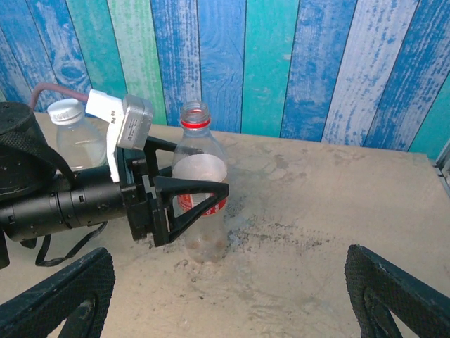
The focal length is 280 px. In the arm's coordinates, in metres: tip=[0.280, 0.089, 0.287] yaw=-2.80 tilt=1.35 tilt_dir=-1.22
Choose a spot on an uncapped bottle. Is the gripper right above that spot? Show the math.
Uncapped bottle: at (200, 229)
Going straight down, the gripper lands: below the picture
Gap right in the picture ≈ -0.039 m
Gap up in the picture ≈ 0.168 m
Picture right, in the arm's axes = (cos(yaw), sin(yaw)) = (cos(-2.80), sin(-2.80)) = (-0.942, -0.335)
Picture up, in the arm's axes = (-sin(yaw), cos(yaw)) = (0.335, -0.942)
Move = gap right × picture right + gap up × picture up = -0.039 × (-0.942, -0.335) + 0.168 × (0.335, -0.942) = (0.093, -0.145) m
Target = tip + move = (0.280, 0.089) + (0.093, -0.145) = (0.373, -0.056) m
Length of the move = √(0.093² + (-0.145)²) = 0.172 m
Lined up (within 0.02 m)? 0.172 ≥ 0.02, so no
